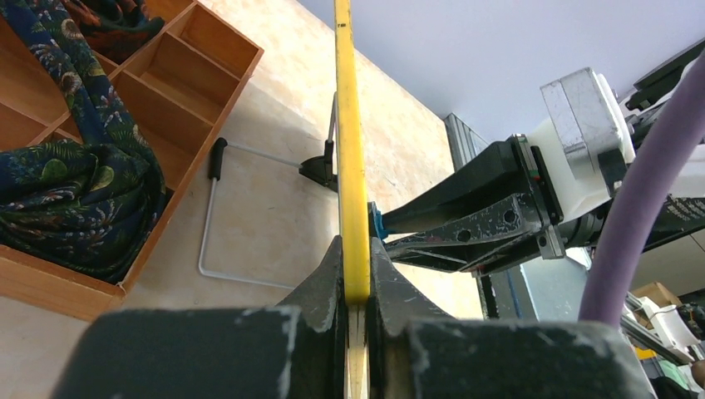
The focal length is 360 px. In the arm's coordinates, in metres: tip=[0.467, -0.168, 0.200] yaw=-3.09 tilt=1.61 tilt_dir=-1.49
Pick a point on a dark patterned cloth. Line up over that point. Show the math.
Dark patterned cloth: at (81, 190)
Spot straight below the gripper: (216, 364)
Offset right in the picture: about -0.116 m
Offset up in the picture: about 0.050 m
Picture right, in the arm's axes = (cos(yaw), sin(yaw)) = (cos(-3.09), sin(-3.09)) = (-0.999, -0.052)
Picture up, in the arm's axes = (-sin(yaw), cos(yaw)) = (0.052, -0.999)
Move = offset right * picture right + offset up * picture up = -0.116 * (-0.999, -0.052) + 0.050 * (0.052, -0.999) = (0.118, -0.044) m
Goal = tip + move = (0.467, -0.168) + (0.118, -0.044) = (0.585, -0.212) m
Length of the move = sqrt(0.118^2 + (-0.044)^2) = 0.126 m
Lined up before the move (within 0.02 m)? 0.126 >= 0.02, so no
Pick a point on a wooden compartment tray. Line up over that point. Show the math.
Wooden compartment tray: at (179, 82)
Spot straight below the gripper: (216, 364)
Offset right in the picture: about -0.115 m
Offset up in the picture: about 0.250 m
Picture right, in the arm's axes = (cos(yaw), sin(yaw)) = (cos(-3.09), sin(-3.09)) = (-0.999, -0.052)
Picture up, in the arm's axes = (-sin(yaw), cos(yaw)) = (0.052, -0.999)
Move = offset right * picture right + offset up * picture up = -0.115 * (-0.999, -0.052) + 0.250 * (0.052, -0.999) = (0.128, -0.244) m
Goal = tip + move = (0.467, -0.168) + (0.128, -0.244) = (0.595, -0.412) m
Length of the move = sqrt(0.128^2 + (-0.244)^2) = 0.276 m
Lined up before the move (within 0.02 m)? 0.276 >= 0.02, so no
